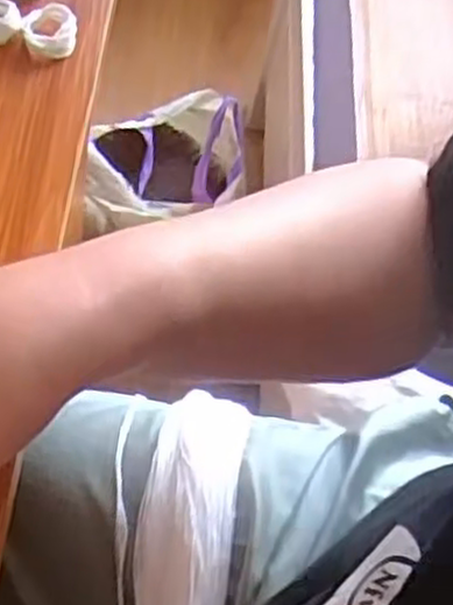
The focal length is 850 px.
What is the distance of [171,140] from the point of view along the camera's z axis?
123.4 centimetres

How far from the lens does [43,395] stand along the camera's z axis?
24.8cm

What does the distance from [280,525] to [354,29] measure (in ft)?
2.473

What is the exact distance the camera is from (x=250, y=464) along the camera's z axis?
54.8 centimetres

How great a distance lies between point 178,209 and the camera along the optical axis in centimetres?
111.9

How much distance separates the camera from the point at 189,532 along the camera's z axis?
51.6 cm

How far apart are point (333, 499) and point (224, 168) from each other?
780 millimetres

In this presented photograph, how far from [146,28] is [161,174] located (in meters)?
0.442

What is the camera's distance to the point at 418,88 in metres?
1.189

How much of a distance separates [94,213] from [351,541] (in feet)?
2.287

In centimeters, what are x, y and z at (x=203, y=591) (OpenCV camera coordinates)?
(-1.5, 16.6, 50.1)

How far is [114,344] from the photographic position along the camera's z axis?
26.2 cm

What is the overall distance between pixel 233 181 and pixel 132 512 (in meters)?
0.656

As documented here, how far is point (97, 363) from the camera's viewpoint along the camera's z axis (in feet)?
0.845

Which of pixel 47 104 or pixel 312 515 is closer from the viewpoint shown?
pixel 47 104

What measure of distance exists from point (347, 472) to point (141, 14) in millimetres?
1196

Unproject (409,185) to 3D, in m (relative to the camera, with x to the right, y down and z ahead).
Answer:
(0.081, -0.053, 0.394)

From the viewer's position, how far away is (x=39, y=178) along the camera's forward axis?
1.258 feet

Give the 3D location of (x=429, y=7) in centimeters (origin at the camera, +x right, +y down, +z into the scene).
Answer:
(25.9, -38.3, 112.8)
